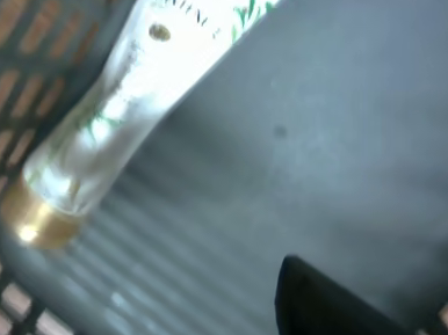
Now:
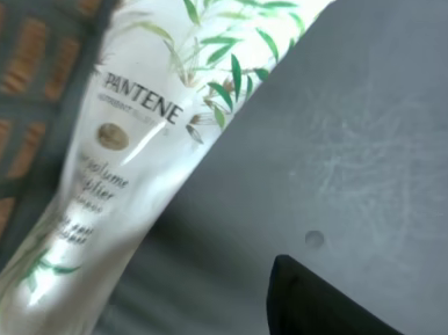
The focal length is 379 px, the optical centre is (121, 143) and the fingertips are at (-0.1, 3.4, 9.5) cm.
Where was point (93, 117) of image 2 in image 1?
[146, 18]
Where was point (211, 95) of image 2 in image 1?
[232, 15]
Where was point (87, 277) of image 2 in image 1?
[124, 135]
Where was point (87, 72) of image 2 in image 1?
out of view
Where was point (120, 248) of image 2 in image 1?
[150, 117]
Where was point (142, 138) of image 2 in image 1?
[180, 37]
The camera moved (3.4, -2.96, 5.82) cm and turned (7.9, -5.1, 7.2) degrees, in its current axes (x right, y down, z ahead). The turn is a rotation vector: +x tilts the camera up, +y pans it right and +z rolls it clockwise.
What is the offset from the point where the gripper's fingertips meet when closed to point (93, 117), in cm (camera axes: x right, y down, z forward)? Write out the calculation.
In image 1: (146, 18)
Lens distortion: small
With the camera's turn undone = (146, 18) rotated by (-7.9, 5.1, -7.2) degrees = (166, 69)
Parallax in x = 166 - 93 = 73 px
Pixels from centre = 166 - 121 = 45 px
Depth = (focal length × move right - pixels from centre × move ahead) / parallax = (379 × 3.4 - 45 × 5.82) / 73 = (1288.6 - 261.9) / 73 = 1026.7 / 73 = 14.1 cm
Right of the camera = (x - centre x) × depth / focal length = (93 - 121) × 14.1 / 379 = -1.0 cm
Down from the camera = (y - centre y) × depth / focal length = (117 - 143) × 14.1 / 379 = -1.0 cm
Offset = (right, down, depth) - fingertips = (-1.0, -1.0, 14.1) - (-0.1, 3.4, 9.5) = (-0.9, -4.4, 4.6) cm
Between the fingers? no
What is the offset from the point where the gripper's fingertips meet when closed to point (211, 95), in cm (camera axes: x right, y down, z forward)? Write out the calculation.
In image 1: (232, 15)
Lens distortion: small
With the camera's turn undone = (232, 15) rotated by (-7.9, 5.1, -7.2) degrees = (251, 53)
Parallax in y = 53 - 95 = -42 px
Pixels from centre = 53 - 143 = -90 px
Depth = (focal length × move down - pixels from centre × move ahead) / parallax = (379 × (-2.96) - (-90) × 5.82) / (-42) = (-1121.84 - (-523.8)) / (-42) = -598.04 / (-42) = 14.2 cm
Right of the camera = (x - centre x) × depth / focal length = (211 - 121) × 14.2 / 379 = 3.4 cm
Down from the camera = (y - centre y) × depth / focal length = (95 - 143) × 14.2 / 379 = -1.8 cm
Offset = (right, down, depth) - fingertips = (3.4, -1.8, 14.2) - (-0.1, 3.4, 9.5) = (3.5, -5.2, 4.7) cm
Between the fingers? no
